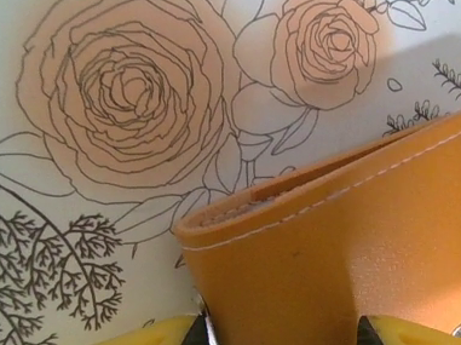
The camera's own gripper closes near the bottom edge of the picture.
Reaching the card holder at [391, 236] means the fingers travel 22 millimeters to the right, 18 millimeters up and 9 millimeters forward.
